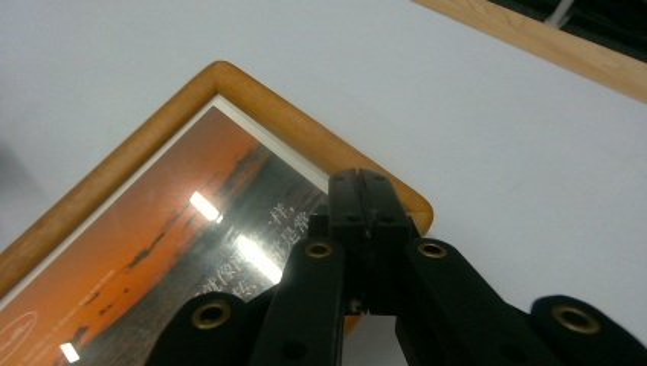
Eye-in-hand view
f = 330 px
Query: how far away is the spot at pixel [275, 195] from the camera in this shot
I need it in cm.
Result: 11.7 centimetres
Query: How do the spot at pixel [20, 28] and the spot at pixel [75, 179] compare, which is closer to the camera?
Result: The spot at pixel [75, 179]
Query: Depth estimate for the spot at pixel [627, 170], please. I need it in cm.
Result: 20.0 centimetres
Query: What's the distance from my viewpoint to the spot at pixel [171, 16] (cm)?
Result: 28.2 centimetres
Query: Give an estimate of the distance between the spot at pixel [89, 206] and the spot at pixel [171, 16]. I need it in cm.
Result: 21.5 centimetres
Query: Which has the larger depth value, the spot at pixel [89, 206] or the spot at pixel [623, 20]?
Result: The spot at pixel [623, 20]
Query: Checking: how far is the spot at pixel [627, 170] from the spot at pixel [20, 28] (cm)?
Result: 45.1 centimetres
